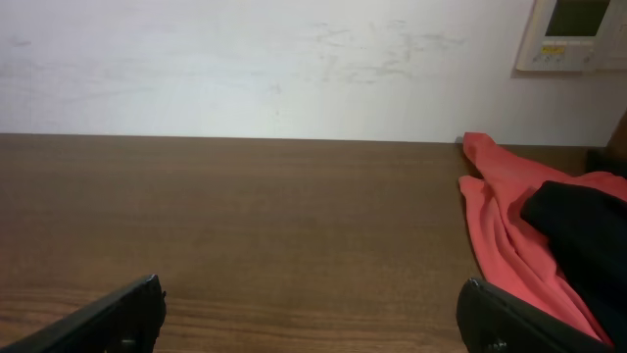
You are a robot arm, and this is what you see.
Operator: Where is the dark garment @ x=578, y=215 left-right relative to the gripper fingers, and how far?
(a) left by 28.3 centimetres (b) right by 28.3 centimetres
Robot: (b) right by 28.3 centimetres
Operator: How far past the fingertips, in the pointing direction, is the dark garment @ x=578, y=215?
(a) 21.7 centimetres (b) 13.4 centimetres
Robot: (a) 21.7 centimetres
